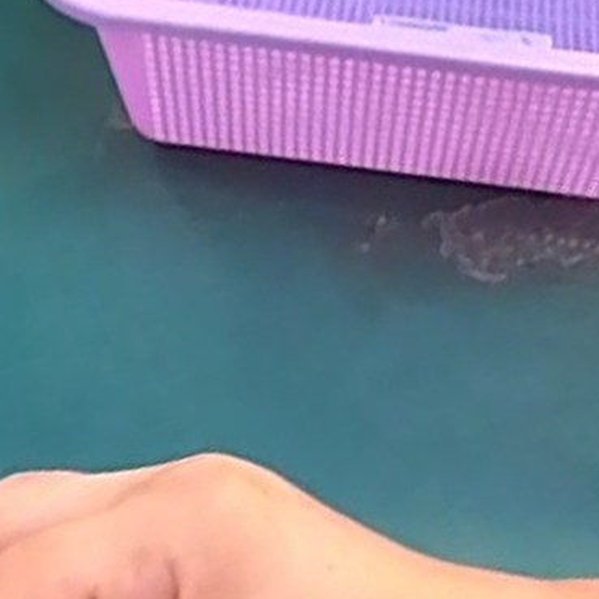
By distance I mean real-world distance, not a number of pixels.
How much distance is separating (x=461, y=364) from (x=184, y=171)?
11.5cm

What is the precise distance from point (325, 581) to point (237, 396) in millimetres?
151

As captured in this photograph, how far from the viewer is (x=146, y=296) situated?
37.8 centimetres

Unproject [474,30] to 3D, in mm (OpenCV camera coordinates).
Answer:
(65, -99, 472)

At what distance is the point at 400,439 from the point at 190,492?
0.15 meters

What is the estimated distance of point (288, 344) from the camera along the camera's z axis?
0.37m

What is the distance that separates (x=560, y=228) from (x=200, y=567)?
0.781 feet

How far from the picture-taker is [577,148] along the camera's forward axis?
1.307 ft

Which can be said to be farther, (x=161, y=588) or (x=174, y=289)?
(x=174, y=289)

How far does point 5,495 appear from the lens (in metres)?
0.23

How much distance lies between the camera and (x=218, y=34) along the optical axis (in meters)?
0.36

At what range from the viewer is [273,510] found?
0.695 ft

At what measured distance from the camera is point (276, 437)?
34.7 cm

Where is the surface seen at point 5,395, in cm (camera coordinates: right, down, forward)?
(-7.9, 2.6, 35.0)

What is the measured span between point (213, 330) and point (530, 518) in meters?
0.10

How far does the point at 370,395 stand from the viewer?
1.179ft

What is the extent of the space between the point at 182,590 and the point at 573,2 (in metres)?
0.35

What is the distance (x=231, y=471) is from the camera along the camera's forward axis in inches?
8.52

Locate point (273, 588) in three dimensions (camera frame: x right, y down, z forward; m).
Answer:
(-0.004, 0.046, 0.204)
